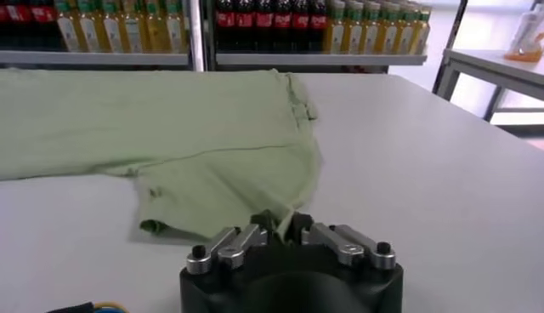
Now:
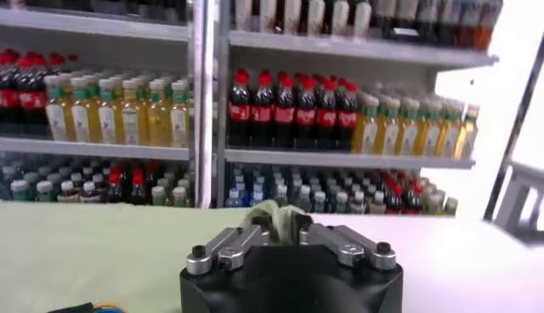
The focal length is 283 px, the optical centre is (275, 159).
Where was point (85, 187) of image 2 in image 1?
hidden
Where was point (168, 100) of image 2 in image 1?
[163, 11]
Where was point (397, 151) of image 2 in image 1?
[361, 50]
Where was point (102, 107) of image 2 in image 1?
[106, 19]
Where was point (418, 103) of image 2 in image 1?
[379, 5]
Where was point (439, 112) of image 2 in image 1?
[397, 13]
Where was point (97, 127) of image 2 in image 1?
[105, 38]
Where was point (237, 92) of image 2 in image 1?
[222, 1]
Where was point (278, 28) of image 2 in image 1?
out of view
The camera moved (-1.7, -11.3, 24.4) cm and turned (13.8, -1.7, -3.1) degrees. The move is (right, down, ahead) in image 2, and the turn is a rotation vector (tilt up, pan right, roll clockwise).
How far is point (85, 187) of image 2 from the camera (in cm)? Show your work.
Same point in image 1: hidden, so can't triangulate
Depth by eye: about 90.0 cm
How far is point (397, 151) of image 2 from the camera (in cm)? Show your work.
Same point in image 1: (361, 50)
Lens distortion: small
Without the rotation = (361, 50) rotated by (-13.8, 1.7, 3.1) degrees = (369, 127)
Parallax in x = 369 - 397 = -28 px
Pixels from centre = 369 - 275 = 94 px
Depth = (focal length * move right - pixels from centre * move ahead) / parallax = (283 * (-1.7) - 94 * 24.4) / (-28) = (-481.1 - 2293.6) / (-28) = -2774.7 / (-28) = 99.1 cm
